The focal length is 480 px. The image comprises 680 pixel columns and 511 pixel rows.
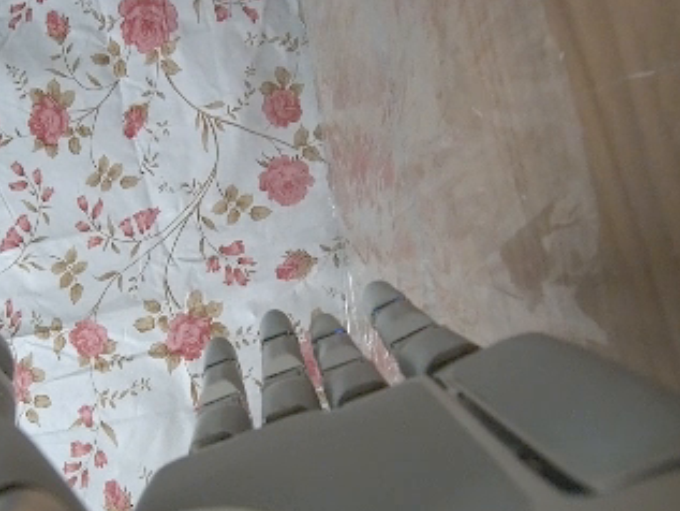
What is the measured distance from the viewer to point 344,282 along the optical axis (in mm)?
592

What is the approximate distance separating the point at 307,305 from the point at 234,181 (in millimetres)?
171

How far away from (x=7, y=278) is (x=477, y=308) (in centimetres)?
59.6

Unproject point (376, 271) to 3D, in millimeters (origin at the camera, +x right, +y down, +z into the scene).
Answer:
(27, 14, 433)

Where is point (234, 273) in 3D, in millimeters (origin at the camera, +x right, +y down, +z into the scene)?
(-130, 20, 577)

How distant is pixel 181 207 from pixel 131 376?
0.683 ft

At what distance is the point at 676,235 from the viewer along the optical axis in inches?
5.06

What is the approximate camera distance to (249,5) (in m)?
0.641

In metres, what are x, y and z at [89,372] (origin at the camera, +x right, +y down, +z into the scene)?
(-0.312, 0.134, 0.537)

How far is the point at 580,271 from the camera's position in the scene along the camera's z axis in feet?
0.536

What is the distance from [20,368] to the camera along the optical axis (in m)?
0.526

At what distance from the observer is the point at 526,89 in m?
0.176

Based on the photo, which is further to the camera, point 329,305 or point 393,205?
point 329,305

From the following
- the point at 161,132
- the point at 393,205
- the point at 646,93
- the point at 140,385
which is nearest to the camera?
the point at 646,93

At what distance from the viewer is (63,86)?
1.970 ft

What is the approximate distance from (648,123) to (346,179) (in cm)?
36.8

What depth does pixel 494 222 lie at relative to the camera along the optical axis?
0.691 feet

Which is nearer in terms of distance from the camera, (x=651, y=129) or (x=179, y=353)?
(x=651, y=129)

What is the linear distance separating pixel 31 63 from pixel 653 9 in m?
0.706

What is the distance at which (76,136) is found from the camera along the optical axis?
0.596 m

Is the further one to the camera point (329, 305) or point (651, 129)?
point (329, 305)

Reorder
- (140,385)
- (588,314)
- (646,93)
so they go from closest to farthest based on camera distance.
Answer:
(646,93) < (588,314) < (140,385)

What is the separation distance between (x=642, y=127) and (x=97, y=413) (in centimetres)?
57.5
